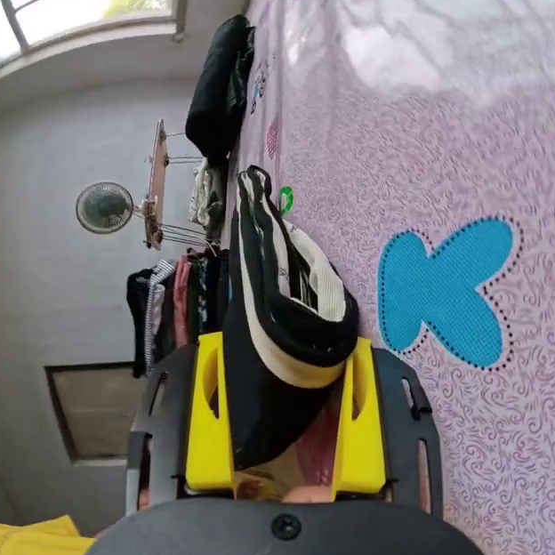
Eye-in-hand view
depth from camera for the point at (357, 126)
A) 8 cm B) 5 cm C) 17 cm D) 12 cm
C
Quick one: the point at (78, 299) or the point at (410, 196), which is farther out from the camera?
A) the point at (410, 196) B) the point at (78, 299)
B
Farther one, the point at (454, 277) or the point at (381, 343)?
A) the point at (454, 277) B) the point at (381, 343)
B
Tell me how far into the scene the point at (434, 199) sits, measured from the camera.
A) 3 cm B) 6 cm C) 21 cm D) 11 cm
D
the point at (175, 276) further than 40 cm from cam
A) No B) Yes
B
